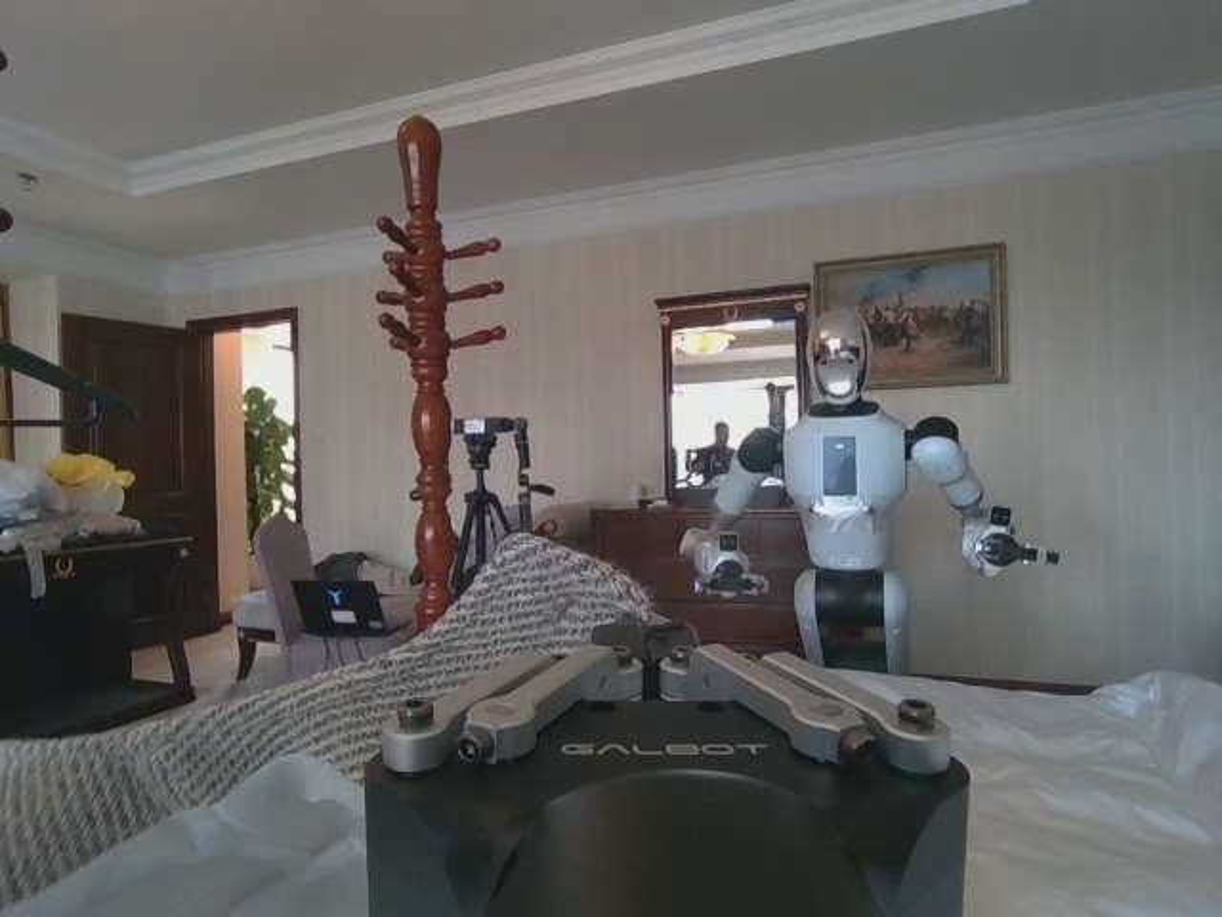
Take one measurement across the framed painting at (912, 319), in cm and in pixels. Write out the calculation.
Real span ≈ 59.1 cm
Edge pixels: (908, 255), (918, 387)
Span in pixels = √((918 - 908)² + (387 - 255)²) = 132 px
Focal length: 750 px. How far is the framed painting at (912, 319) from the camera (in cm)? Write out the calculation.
Distance = focal length · real span / span in pixels = 750 · 59.1 / 132 = 335.8 cm
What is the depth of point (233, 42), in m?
2.625
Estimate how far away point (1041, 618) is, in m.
3.173
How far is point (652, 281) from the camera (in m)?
3.792
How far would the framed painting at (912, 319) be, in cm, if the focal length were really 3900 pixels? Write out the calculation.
Distance = focal length · real span / span in pixels = 3900 · 59.1 / 132 = 1746.1 cm
